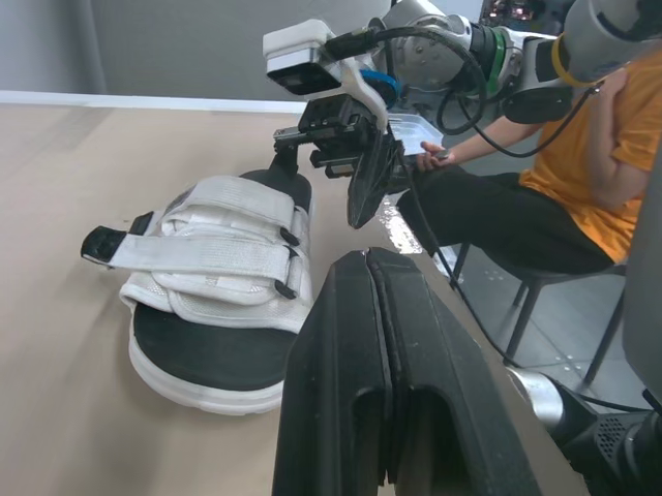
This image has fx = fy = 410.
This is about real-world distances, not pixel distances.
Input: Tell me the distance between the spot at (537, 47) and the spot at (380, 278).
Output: Straight line: 0.349 m.
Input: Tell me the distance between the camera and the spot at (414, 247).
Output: 0.343 m or so.
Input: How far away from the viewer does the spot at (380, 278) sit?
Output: I'd say 0.076 m.
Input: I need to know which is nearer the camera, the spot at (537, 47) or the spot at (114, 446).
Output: The spot at (114, 446) is nearer.
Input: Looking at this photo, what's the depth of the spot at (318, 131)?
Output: Somewhere near 0.303 m.
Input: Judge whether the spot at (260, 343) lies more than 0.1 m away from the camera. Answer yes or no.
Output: Yes.
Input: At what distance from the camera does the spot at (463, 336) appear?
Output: Maybe 0.068 m.
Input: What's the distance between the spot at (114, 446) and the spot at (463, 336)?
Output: About 0.175 m apart.
